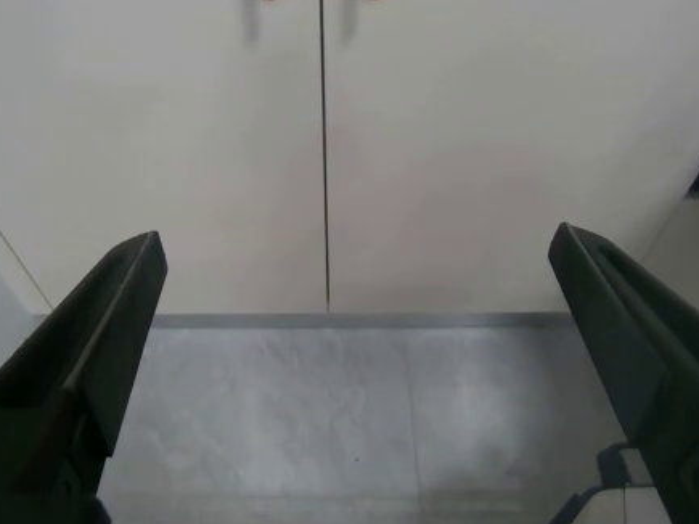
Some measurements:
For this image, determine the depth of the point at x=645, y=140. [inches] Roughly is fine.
Maybe 22 inches.
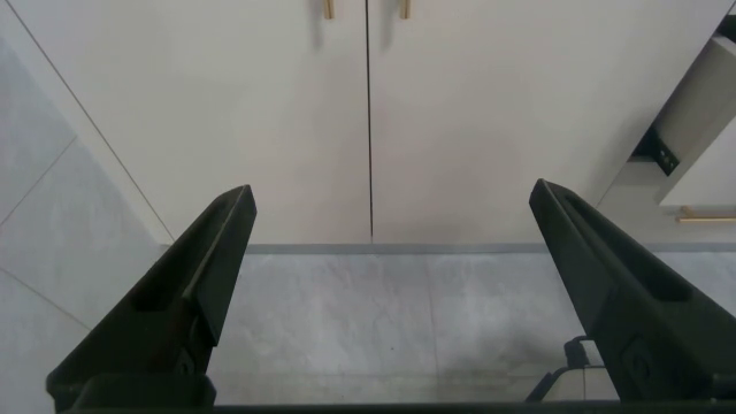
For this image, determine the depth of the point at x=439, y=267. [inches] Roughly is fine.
Maybe 32 inches.
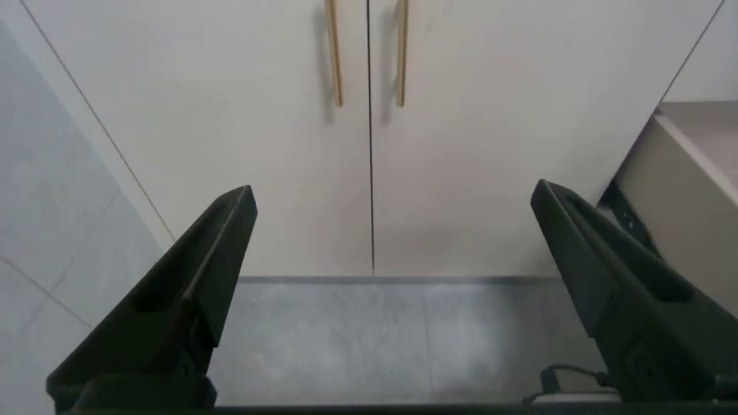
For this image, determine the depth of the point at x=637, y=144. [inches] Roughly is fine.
Maybe 23 inches.
